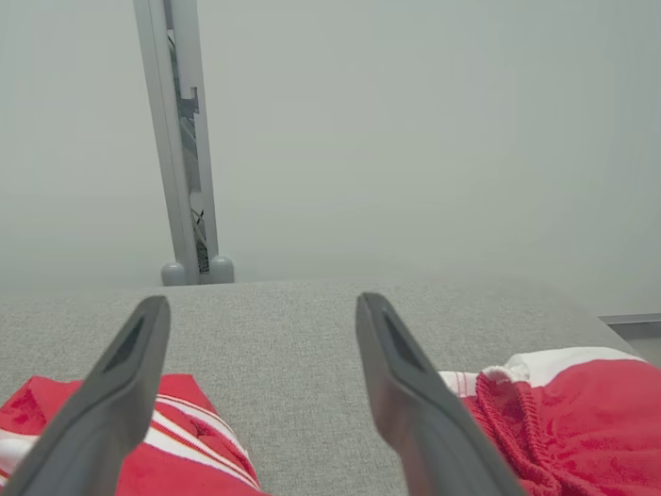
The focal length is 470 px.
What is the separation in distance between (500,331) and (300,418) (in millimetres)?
194

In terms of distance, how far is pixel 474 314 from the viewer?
0.42 metres

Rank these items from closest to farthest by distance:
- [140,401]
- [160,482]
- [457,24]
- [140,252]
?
1. [140,401]
2. [160,482]
3. [457,24]
4. [140,252]

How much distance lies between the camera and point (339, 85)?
2.152 feet

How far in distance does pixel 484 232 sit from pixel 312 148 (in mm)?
322

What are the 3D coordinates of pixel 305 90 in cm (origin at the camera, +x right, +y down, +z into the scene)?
(-3.6, -21.7, 65.1)

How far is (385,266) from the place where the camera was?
80.4 cm

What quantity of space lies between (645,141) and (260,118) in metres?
0.58

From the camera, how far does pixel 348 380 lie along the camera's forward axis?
1.064 feet

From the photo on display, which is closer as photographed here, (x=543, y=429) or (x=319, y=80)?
(x=543, y=429)

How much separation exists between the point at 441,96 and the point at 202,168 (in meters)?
0.35

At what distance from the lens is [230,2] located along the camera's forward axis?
23.00 inches

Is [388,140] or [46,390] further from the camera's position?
[388,140]

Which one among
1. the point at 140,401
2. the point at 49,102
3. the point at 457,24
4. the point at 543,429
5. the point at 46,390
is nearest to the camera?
the point at 140,401

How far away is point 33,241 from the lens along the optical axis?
660 millimetres

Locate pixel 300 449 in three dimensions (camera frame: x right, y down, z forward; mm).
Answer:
(-18, 118, 268)

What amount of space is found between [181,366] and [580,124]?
0.68 metres

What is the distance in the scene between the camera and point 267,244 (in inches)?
29.72

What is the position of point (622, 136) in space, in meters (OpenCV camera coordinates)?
(0.430, -0.166, 0.766)

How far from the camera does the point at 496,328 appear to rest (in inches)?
15.83

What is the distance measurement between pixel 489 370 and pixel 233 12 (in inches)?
20.85

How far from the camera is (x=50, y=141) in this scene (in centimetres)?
60.1
